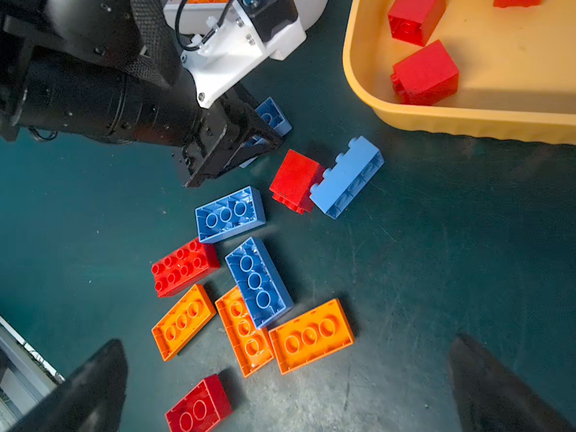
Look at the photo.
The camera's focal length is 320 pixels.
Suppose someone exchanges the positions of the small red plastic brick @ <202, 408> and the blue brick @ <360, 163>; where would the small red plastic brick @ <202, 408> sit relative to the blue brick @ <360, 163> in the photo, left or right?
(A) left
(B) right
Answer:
(B)
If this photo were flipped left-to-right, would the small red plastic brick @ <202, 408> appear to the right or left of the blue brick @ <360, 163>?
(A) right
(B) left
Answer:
(A)
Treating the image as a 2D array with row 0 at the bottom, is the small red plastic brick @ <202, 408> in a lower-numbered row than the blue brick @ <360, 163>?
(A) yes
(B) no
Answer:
(A)
